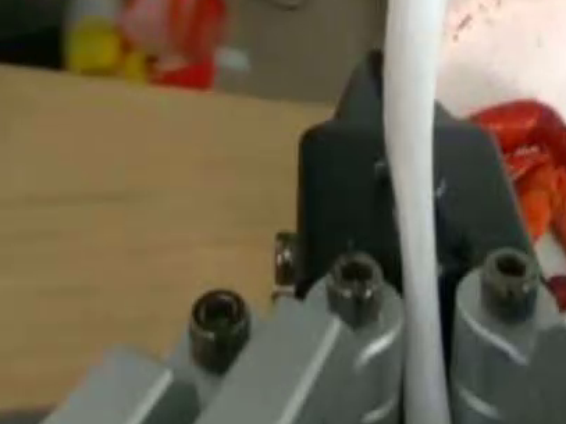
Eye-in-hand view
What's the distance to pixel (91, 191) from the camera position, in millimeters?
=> 603 mm
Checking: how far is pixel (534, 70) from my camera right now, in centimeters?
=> 20.2 cm
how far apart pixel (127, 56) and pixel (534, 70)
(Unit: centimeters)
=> 124.1 cm
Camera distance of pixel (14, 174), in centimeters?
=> 58.1 cm
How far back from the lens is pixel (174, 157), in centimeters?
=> 66.2 cm
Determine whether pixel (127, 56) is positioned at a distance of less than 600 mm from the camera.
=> No
